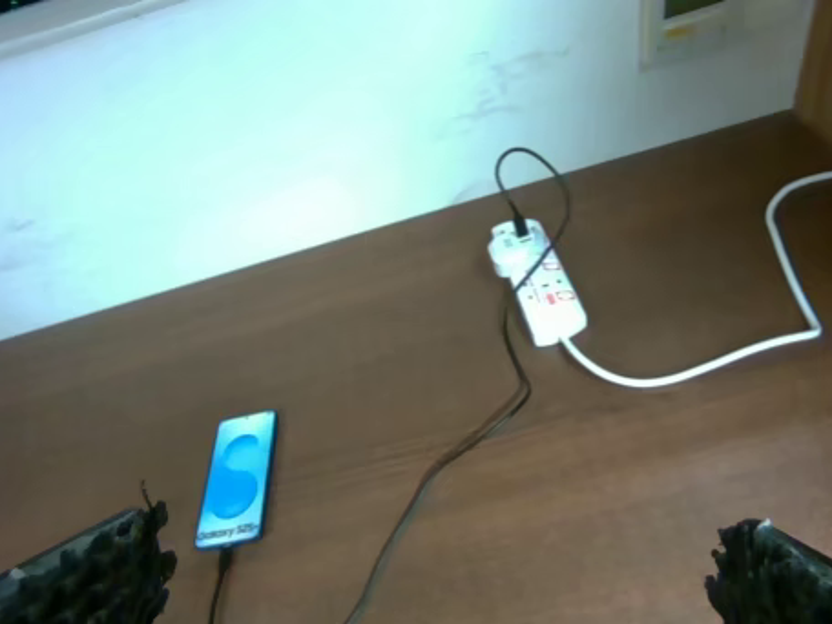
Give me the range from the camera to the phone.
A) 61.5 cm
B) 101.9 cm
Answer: A
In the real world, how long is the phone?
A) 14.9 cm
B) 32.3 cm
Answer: A
